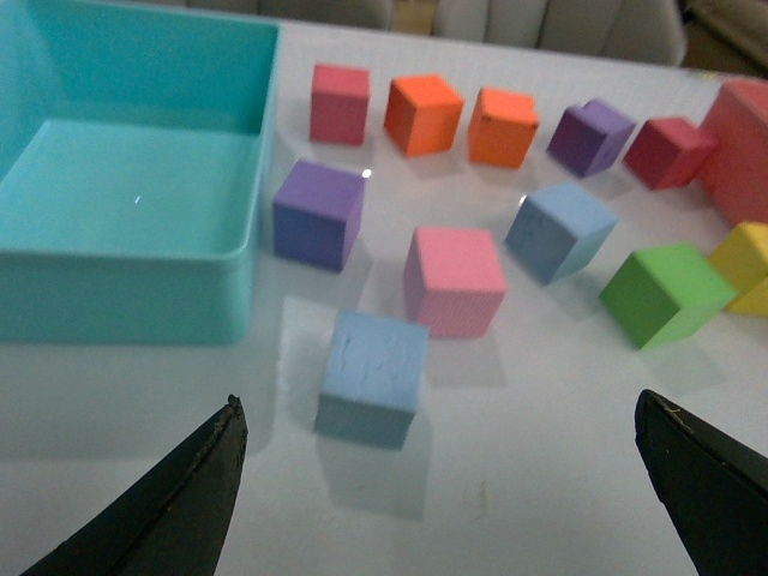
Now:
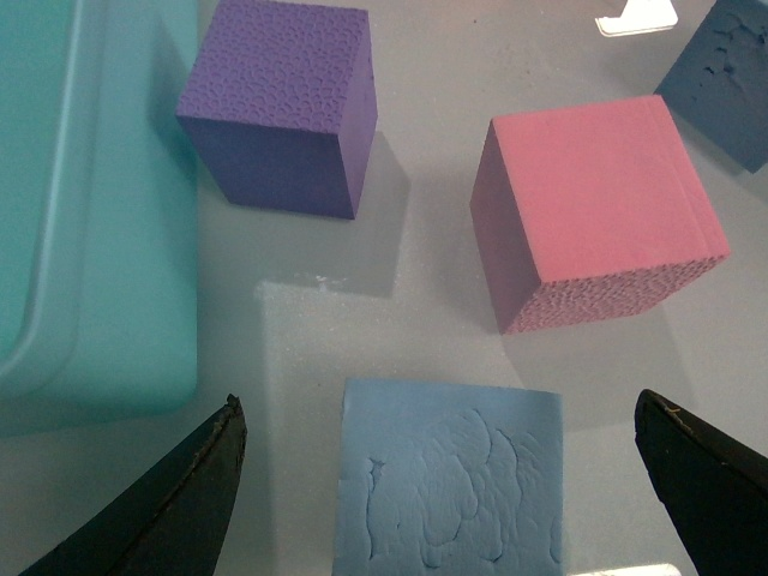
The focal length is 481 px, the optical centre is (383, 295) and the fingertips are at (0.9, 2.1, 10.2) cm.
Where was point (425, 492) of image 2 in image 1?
[367, 351]
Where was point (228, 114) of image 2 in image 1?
[297, 205]
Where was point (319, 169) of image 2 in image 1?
[332, 239]
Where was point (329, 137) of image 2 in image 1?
[342, 221]
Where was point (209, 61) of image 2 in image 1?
[291, 183]
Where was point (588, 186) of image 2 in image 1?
[452, 258]
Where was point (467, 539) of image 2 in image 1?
[382, 369]
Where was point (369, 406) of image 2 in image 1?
[348, 319]
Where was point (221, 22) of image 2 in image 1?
[297, 170]
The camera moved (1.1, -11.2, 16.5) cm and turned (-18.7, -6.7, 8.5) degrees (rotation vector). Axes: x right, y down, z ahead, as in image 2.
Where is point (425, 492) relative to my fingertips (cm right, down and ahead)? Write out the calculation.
Match in image 1: (367, 351)
Lens distortion: small
Without the rotation = (367, 351) rotated by (18.7, 6.7, -8.5) degrees = (421, 190)
Shift in y = 190 - 492 = -302 px
Pixels from centre = 190 - 295 = -105 px
Depth = (focal length * move down - pixels from centre * move ahead) / shift = (481 * (-11.2) - (-105) * 16.5) / (-302) = (-5387.2 - (-1732.5)) / (-302) = -3654.7 / (-302) = 12.1 cm
Right of the camera = (x - centre x) * depth / focal length = (425 - 383) * 12.1 / 481 = 1.1 cm
Down from the camera = (y - centre y) * depth / focal length = (492 - 295) * 12.1 / 481 = 5.0 cm
From the fingertips = (right, down, depth) - fingertips = (1.1, 5.0, 12.1) - (0.9, 2.1, 10.2) = (0.2, 2.9, 1.9) cm
Between the fingers? no
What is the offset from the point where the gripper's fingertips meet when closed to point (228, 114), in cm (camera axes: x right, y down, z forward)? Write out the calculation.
Match in image 1: (297, 205)
Lens distortion: small
Without the rotation = (297, 205) rotated by (18.7, 6.7, -8.5) degrees = (321, 41)
Shift in x = 321 - 228 = 93 px
Pixels from centre = 321 - 383 = -62 px
Depth = (focal length * move right - pixels from centre * move ahead) / shift = (481 * 1.1 - (-62) * 16.5) / 93 = (529.1 - (-1023)) / 93 = 1552.1 / 93 = 16.7 cm
Right of the camera = (x - centre x) * depth / focal length = (228 - 383) * 16.7 / 481 = -5.4 cm
Down from the camera = (y - centre y) * depth / focal length = (114 - 295) * 16.7 / 481 = -6.3 cm
From the fingertips = (right, down, depth) - fingertips = (-5.4, -6.3, 16.7) - (0.9, 2.1, 10.2) = (-6.3, -8.4, 6.5) cm
Between the fingers? no
